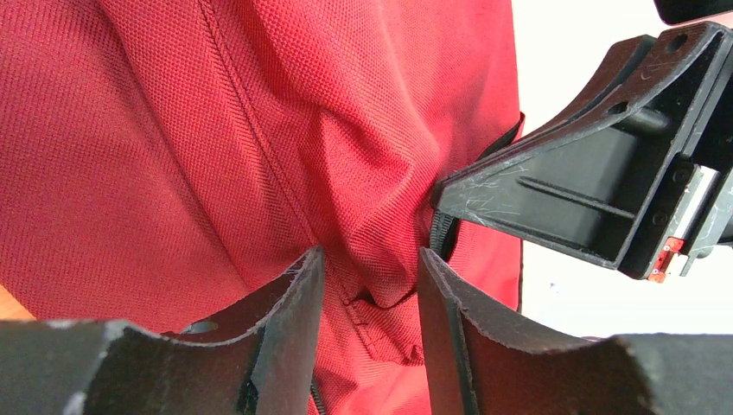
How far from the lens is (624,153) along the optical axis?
156 mm

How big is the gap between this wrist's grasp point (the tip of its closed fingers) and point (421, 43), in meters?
0.09

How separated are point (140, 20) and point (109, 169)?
2.02 inches

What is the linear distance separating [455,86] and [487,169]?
6.2 centimetres

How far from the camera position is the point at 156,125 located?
13.0 centimetres

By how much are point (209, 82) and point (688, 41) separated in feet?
0.57

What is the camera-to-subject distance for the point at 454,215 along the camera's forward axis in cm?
15.9

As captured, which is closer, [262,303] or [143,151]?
[262,303]

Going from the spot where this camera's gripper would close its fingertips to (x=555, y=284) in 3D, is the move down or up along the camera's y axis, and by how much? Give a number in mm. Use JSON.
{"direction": "down", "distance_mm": 128}

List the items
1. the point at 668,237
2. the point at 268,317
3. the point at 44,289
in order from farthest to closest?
the point at 668,237
the point at 44,289
the point at 268,317

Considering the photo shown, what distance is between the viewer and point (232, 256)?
0.15m

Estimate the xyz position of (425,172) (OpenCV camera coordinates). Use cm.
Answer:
(2.0, -1.5, 14.5)

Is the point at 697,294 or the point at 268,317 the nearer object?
the point at 268,317

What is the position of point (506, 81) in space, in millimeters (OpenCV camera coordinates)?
(89, -87, 249)

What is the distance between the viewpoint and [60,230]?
12.3 centimetres

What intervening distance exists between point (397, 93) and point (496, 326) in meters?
0.08

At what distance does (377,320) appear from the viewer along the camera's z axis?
0.16 meters

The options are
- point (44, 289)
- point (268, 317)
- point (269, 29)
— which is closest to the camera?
point (268, 317)

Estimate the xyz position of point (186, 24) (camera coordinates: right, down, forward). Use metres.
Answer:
(-0.055, -0.055, 0.108)

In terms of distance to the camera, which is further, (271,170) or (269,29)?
(271,170)

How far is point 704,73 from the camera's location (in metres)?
0.14

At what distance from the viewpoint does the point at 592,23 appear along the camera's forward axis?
2.003ft

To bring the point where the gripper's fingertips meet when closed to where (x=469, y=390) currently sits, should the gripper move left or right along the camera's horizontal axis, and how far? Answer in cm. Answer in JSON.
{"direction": "right", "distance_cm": 1.9}

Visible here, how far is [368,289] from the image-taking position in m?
0.15

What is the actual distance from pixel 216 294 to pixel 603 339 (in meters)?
0.15

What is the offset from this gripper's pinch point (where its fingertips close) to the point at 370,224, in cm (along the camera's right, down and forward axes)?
(0.0, -1.3, -1.8)

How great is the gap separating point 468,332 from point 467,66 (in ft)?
0.55
